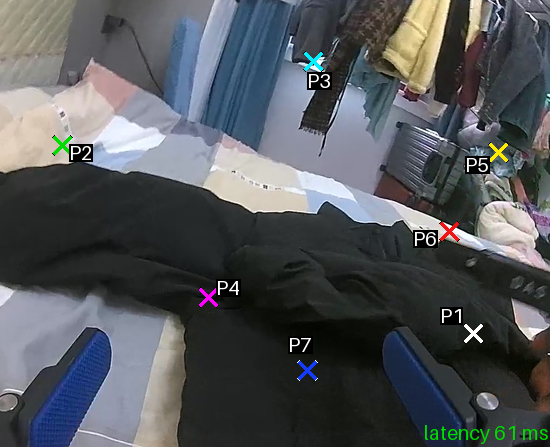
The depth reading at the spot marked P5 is 74.7 inches.
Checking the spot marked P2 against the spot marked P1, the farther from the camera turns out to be the spot marked P2.
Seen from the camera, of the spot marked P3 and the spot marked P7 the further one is the spot marked P3.
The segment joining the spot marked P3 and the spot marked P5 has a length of 55.6 inches.
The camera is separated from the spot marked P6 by 39.9 inches.
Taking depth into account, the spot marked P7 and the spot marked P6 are 36.4 inches apart.
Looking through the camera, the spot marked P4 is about 12.7 inches away.
